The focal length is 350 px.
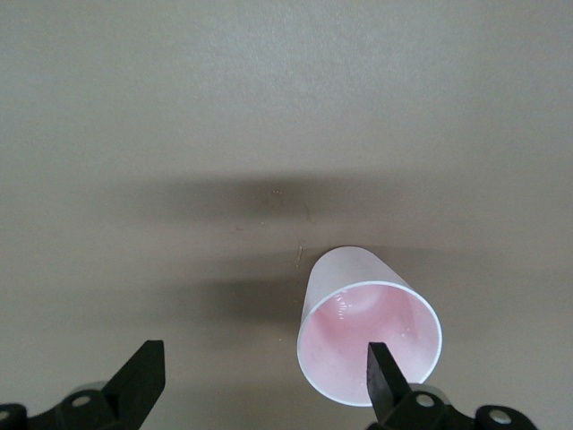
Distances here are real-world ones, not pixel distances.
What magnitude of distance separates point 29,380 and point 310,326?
24.2 cm

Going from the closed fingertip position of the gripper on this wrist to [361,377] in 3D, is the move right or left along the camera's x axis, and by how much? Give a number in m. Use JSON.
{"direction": "right", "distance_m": 0.054}

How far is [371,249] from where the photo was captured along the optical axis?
0.25 meters

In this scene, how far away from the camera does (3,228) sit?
9.77 inches

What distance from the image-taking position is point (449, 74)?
0.727 feet

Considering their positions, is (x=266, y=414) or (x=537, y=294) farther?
(x=266, y=414)

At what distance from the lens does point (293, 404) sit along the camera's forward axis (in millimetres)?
290

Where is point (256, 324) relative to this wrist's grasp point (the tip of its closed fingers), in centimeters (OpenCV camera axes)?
(-1.5, 2.0, 10.5)

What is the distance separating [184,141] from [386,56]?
0.14 m

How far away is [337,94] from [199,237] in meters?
0.14

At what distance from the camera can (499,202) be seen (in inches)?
9.62

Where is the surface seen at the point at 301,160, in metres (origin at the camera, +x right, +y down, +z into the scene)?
(0.008, -0.039, 0.236)

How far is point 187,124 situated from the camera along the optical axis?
229mm

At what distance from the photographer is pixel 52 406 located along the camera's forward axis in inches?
11.39

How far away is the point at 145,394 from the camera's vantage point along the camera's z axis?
0.429 ft

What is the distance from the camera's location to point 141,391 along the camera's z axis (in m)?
0.13

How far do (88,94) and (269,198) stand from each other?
136mm

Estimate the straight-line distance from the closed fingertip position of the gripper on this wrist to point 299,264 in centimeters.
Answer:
9.8

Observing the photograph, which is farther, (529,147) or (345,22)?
(529,147)

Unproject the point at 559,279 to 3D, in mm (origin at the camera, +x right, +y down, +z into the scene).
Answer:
(204, 46, 260)

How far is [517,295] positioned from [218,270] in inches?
9.02

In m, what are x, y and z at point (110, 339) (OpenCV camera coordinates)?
(-0.142, 0.096, 0.273)

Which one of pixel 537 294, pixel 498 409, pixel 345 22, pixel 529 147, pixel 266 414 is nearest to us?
pixel 498 409

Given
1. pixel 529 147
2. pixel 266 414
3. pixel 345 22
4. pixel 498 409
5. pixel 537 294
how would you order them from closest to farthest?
pixel 498 409 → pixel 345 22 → pixel 529 147 → pixel 537 294 → pixel 266 414

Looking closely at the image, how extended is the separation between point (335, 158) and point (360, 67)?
5.9 cm

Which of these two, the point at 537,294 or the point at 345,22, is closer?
the point at 345,22

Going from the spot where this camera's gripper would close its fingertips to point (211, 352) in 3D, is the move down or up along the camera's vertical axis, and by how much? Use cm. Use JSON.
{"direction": "down", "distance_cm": 4.4}
